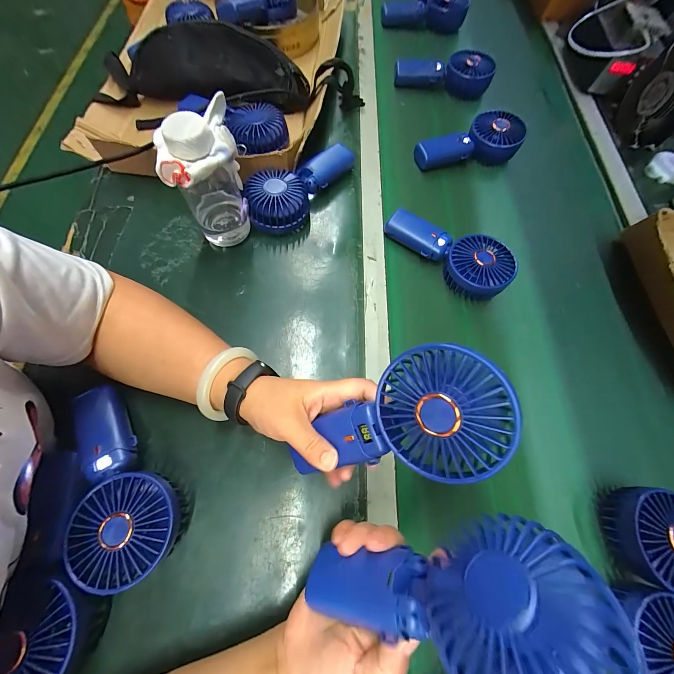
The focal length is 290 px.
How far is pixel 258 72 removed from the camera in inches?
17.55

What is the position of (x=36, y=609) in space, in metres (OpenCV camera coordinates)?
(-0.232, 0.210, 0.226)

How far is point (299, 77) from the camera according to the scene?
0.490 metres

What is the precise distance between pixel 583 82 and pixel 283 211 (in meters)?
0.853

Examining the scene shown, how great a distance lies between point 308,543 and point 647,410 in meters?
0.476

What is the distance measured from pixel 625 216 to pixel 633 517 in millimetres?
512

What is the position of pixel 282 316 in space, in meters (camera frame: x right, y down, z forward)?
(-0.071, -0.026, 0.380)

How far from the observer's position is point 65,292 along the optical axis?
24.0 centimetres

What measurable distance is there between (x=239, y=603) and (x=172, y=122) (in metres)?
0.454

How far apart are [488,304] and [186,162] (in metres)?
0.408

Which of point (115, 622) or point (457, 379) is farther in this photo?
point (115, 622)

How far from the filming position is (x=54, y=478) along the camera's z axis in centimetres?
27.8

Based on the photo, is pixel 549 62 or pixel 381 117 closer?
pixel 381 117

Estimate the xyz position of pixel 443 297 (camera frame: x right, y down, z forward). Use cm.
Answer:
(16.3, -6.1, 45.1)

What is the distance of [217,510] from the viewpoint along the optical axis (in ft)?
0.960

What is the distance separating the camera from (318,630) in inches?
8.38

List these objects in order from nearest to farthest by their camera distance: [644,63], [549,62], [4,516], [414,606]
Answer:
[414,606] → [4,516] → [644,63] → [549,62]

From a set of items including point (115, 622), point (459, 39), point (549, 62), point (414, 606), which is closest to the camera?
point (414, 606)

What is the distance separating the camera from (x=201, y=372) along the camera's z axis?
0.278 m

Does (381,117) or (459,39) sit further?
(459,39)

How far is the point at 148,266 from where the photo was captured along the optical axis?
0.389 m

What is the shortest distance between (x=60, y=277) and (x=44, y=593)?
25.1 centimetres

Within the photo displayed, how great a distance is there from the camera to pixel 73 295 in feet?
0.808
